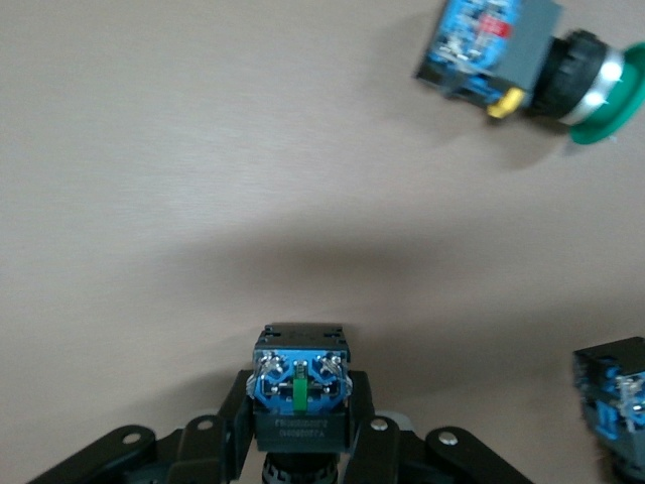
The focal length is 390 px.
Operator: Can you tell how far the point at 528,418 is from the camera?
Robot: 18.0 centimeters.
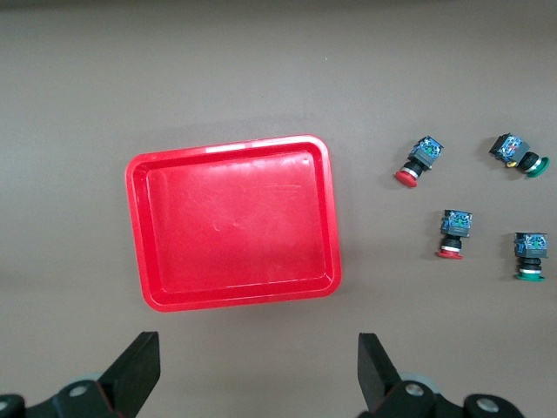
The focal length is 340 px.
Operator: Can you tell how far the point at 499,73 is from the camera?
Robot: 54.3 centimeters.
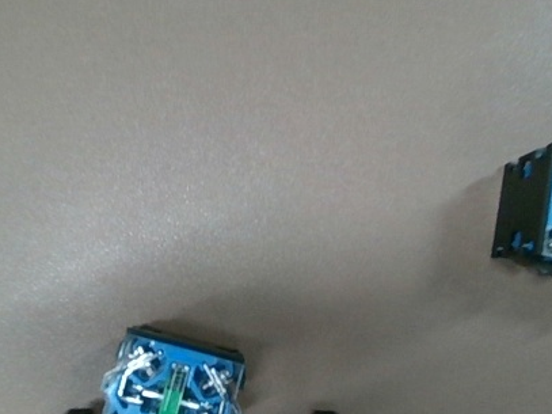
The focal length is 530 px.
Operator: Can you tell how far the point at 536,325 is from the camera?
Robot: 17.5 centimeters.
